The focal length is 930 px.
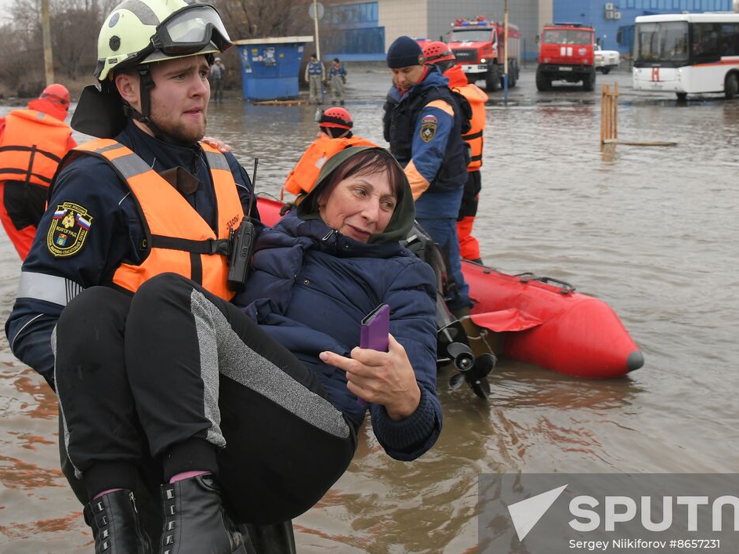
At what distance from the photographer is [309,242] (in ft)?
8.10

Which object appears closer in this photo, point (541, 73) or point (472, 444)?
point (472, 444)

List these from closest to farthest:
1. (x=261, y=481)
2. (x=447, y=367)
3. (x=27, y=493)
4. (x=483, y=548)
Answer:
1. (x=261, y=481)
2. (x=483, y=548)
3. (x=27, y=493)
4. (x=447, y=367)

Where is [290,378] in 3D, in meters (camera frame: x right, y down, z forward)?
(-0.17, 0.22, 2.09)

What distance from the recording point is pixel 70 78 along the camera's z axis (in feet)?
159

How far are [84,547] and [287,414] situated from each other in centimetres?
234

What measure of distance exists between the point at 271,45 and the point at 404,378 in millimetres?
34003

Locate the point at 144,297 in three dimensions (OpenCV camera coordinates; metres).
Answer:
(-0.46, 0.04, 1.96)

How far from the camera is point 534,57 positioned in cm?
7651

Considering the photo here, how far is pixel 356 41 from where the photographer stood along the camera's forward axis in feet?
257

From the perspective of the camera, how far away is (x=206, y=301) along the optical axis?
2009mm

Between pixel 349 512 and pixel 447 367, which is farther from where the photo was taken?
pixel 447 367

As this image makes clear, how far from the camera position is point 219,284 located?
93.9 inches

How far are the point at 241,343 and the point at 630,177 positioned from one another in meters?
13.0

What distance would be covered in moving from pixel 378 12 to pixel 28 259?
79.8 meters

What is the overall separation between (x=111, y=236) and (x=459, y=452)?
305cm

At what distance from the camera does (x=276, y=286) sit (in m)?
2.34

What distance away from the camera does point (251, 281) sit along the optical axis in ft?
7.96

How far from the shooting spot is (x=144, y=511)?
84.0 inches

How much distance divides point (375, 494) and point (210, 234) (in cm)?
242

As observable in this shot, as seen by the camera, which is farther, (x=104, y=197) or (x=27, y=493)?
(x=27, y=493)

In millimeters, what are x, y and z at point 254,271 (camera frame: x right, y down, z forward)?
(-298, -14, 2455)

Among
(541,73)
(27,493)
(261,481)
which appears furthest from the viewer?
(541,73)
